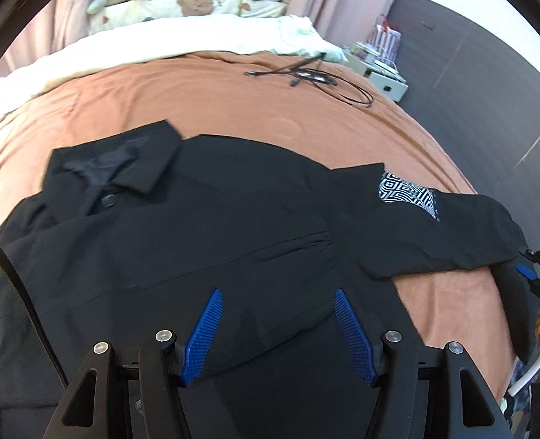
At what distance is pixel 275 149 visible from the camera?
0.289m

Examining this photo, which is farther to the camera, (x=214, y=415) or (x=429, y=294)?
(x=429, y=294)

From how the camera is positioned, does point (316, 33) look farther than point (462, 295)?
Yes

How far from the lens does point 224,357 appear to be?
0.139m

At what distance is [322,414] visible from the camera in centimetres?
12.9

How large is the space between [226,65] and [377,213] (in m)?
0.486

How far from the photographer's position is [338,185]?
0.901ft

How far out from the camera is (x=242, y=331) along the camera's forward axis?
0.149 metres

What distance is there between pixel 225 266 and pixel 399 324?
0.179m

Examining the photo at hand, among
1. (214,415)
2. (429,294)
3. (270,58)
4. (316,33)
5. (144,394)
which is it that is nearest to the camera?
(144,394)

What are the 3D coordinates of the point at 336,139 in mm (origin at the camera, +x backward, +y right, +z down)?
(-367, 114, -139)

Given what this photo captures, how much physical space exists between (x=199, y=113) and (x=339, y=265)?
308 mm

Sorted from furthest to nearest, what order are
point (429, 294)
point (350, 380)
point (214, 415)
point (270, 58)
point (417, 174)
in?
point (270, 58)
point (417, 174)
point (429, 294)
point (350, 380)
point (214, 415)

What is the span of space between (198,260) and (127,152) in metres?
0.181

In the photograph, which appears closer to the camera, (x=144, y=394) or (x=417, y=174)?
(x=144, y=394)

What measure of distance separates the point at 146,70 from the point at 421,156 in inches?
26.54

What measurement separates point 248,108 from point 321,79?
28.7cm

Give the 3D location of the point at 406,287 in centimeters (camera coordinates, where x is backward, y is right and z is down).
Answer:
(-23.0, 16.3, 8.0)

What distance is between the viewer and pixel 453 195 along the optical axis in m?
0.333

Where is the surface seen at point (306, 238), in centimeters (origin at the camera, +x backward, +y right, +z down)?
(-20.5, 3.3, 1.7)

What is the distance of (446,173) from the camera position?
420 mm

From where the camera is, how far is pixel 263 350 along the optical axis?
0.149 metres

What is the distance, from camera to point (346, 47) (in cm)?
107.4
